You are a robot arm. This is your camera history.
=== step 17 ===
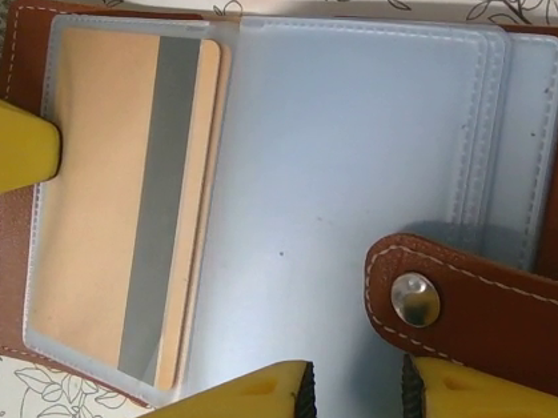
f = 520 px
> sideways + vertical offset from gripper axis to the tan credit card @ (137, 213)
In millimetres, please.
You'd go 55 millimetres left and 10 millimetres up.
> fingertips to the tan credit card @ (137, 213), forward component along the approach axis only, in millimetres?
The tan credit card @ (137, 213) is 46 millimetres ahead.
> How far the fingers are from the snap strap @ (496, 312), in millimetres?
The gap is 30 millimetres.
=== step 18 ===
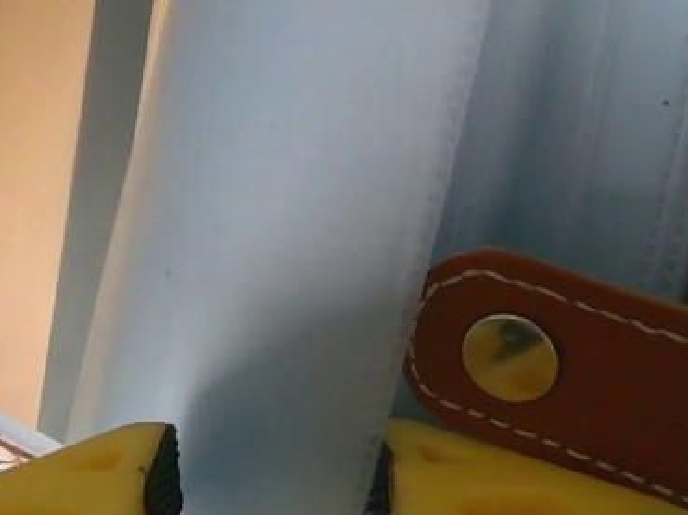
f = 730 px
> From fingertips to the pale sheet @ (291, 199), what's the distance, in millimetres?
Looks like 34 millimetres.
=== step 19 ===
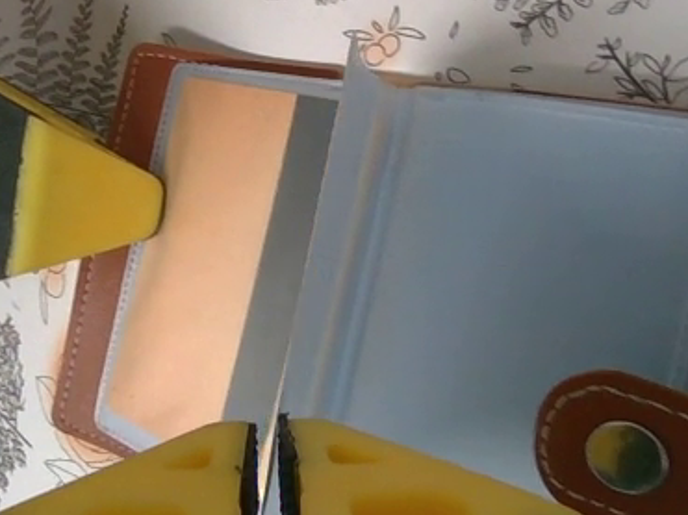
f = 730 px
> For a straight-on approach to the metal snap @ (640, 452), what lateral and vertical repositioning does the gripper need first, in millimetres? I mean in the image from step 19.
Just 51 millimetres right and 5 millimetres down.
